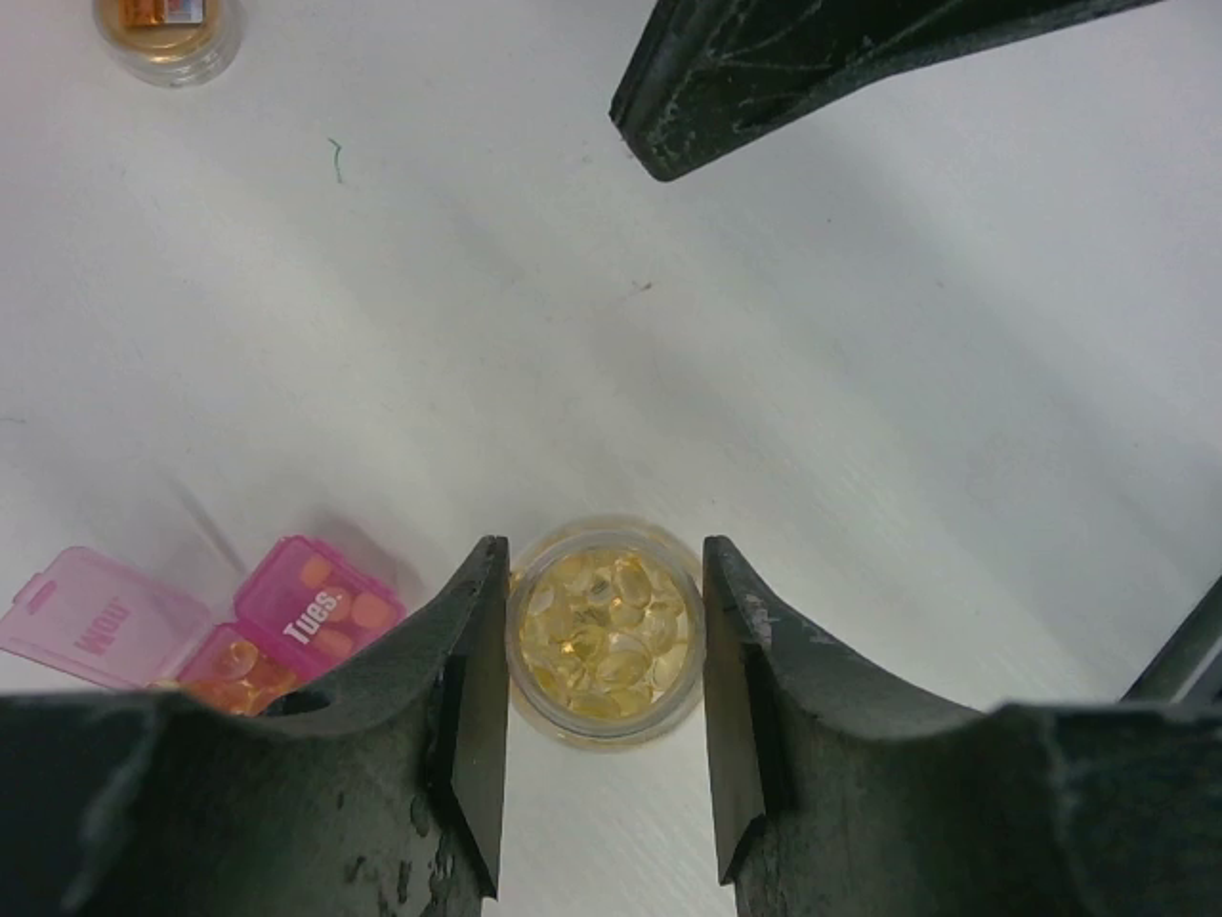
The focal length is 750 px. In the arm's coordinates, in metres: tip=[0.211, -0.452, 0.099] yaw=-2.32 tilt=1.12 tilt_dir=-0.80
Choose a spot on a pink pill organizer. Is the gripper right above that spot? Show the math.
Pink pill organizer: pixel (90, 619)
Spot straight below the gripper: (610, 553)
Error right in the picture ~ -0.121 m
Error up in the picture ~ -0.011 m
Picture right, in the arm's axes = (cos(yaw), sin(yaw)) = (cos(-2.32), sin(-2.32)) = (-0.681, -0.732)
Picture up, in the arm's axes = (-sin(yaw), cos(yaw)) = (0.732, -0.681)
Move = error right * picture right + error up * picture up = -0.121 * (-0.681, -0.732) + (-0.011) * (0.732, -0.681) = (0.074, 0.096) m
New position = tip + move = (0.211, -0.452) + (0.074, 0.096) = (0.285, -0.356) m
Distance to move = sqrt(0.074**2 + 0.096**2) = 0.121 m
Lined up (within 0.02 m)? 0.121 >= 0.02, so no
